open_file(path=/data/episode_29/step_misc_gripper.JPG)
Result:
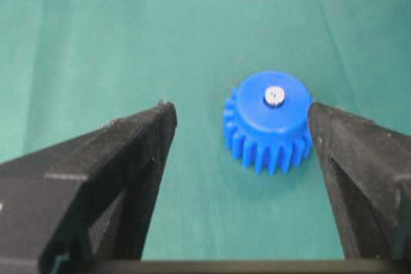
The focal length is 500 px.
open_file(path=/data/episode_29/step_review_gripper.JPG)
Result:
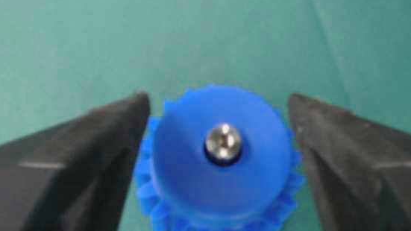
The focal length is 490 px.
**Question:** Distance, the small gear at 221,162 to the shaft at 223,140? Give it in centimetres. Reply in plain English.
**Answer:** It comes to 0.7 cm.

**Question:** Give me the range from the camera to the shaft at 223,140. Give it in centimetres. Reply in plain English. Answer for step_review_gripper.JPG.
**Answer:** I'd estimate 16.3 cm.

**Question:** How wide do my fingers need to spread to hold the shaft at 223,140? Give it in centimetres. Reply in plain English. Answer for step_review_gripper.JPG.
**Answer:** Close to 1.4 cm.

